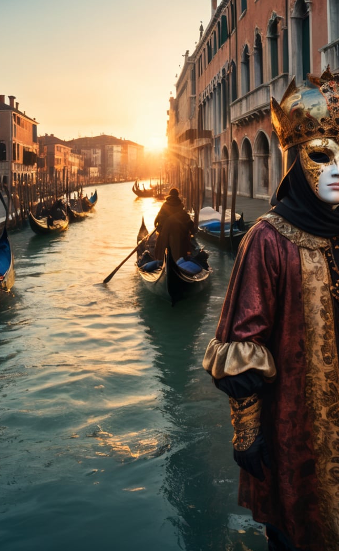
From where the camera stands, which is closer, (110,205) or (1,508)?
(1,508)

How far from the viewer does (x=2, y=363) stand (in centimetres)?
520

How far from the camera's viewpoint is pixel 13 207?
61.5 feet

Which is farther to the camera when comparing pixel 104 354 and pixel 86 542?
pixel 104 354

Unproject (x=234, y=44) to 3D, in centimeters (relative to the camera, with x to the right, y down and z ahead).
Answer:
(207, -733, 1849)

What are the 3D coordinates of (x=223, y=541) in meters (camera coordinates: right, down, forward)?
(0.21, 1.03, 2.25)

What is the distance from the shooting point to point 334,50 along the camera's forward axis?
9844mm

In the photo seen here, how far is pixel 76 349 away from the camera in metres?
5.61

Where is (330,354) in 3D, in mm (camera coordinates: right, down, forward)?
(435, 214, 1574)

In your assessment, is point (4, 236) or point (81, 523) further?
point (4, 236)

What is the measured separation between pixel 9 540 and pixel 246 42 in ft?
54.5

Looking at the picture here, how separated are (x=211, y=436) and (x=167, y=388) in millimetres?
1086

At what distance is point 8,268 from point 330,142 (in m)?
6.77

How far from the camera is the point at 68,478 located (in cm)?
299

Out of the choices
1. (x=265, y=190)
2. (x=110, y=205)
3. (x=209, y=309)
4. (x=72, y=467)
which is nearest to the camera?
(x=72, y=467)

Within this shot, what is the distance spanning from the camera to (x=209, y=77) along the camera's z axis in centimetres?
2474

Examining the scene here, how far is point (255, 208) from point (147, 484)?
39.0 ft

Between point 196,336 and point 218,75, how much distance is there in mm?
18127

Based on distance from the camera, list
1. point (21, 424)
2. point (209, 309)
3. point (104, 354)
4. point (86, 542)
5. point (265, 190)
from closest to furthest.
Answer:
point (86, 542), point (21, 424), point (104, 354), point (209, 309), point (265, 190)

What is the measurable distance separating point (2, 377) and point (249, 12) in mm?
14528

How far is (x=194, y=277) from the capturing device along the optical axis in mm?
7379

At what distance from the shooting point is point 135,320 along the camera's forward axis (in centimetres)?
675

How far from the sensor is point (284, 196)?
1664 millimetres
